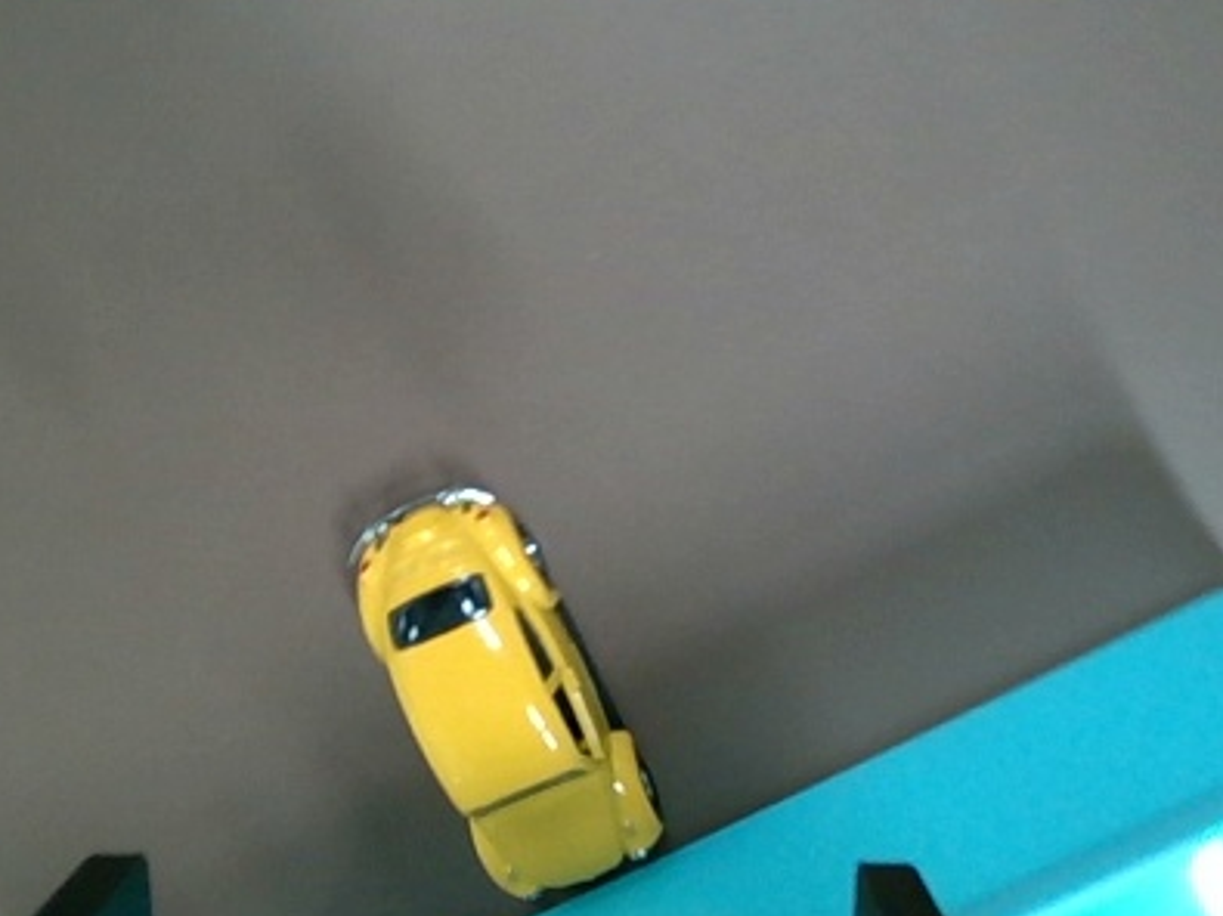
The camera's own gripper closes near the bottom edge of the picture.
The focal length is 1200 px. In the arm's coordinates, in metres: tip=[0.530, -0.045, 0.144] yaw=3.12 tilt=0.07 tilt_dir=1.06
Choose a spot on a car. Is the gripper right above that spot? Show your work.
Car: pixel (496, 710)
Going straight down, the gripper lands at: (564, 582)
Gap right in the picture ~ -0.016 m
Gap up in the picture ~ -0.022 m
Picture right, in the arm's axes = (cos(yaw), sin(yaw)) = (cos(3.12), sin(3.12)) = (-1.000, 0.022)
Picture up, in the arm's axes = (-sin(yaw), cos(yaw)) = (-0.022, -1.000)
Move = gap right * picture right + gap up * picture up = -0.016 * (-1.000, 0.022) + (-0.022) * (-0.022, -1.000) = (0.016, 0.022) m
New position = tip + move = (0.530, -0.045) + (0.016, 0.022) = (0.546, -0.023) m
Distance to move = sqrt(0.016**2 + 0.022**2) = 0.027 m
Lined up (within 0.02 m)? 0.027 >= 0.02, so no
